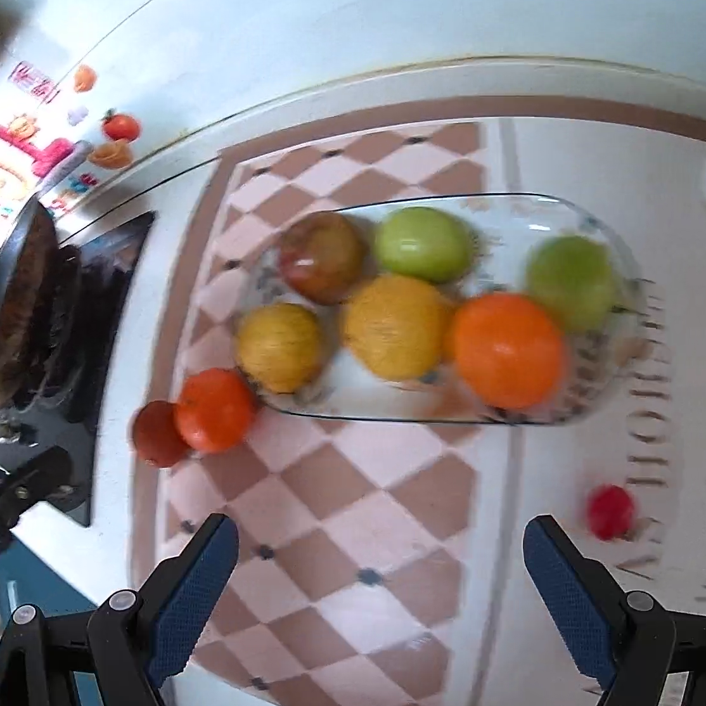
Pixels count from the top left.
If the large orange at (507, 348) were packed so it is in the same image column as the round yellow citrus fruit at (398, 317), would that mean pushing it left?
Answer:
Yes
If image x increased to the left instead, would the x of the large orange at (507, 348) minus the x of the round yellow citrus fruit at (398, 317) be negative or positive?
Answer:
Negative
